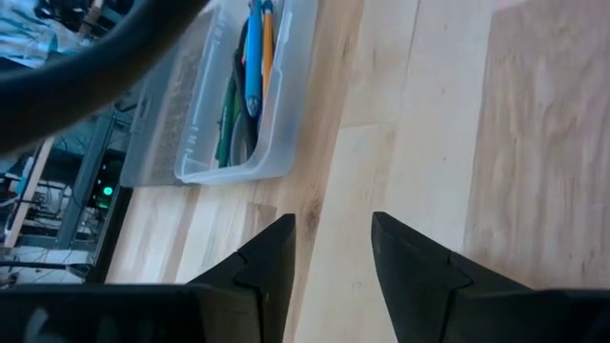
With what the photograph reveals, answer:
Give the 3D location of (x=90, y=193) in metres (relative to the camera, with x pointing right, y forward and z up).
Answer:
(-1.663, 2.343, -0.148)

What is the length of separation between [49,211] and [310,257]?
3.112 m

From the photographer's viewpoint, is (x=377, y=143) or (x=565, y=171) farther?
(x=377, y=143)

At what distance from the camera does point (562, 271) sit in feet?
0.362

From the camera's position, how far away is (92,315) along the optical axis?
0.115 feet

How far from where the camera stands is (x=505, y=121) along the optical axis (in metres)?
0.137

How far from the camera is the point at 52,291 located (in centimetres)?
3.5

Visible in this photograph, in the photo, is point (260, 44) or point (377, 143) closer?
point (377, 143)

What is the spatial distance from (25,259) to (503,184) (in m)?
3.365

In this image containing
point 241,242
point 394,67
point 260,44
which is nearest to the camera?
point 394,67

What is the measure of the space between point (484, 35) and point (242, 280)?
0.166 meters

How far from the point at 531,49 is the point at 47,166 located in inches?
128.00

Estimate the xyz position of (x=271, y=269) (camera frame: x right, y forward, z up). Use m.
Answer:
(-0.008, 0.067, -0.020)

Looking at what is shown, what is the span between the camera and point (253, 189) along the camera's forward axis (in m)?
0.258

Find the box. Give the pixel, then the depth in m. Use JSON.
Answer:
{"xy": [286, 105], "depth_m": 0.230}

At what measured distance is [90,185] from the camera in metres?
2.366

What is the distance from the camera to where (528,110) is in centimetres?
13.2

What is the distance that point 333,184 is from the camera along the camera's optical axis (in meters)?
0.198
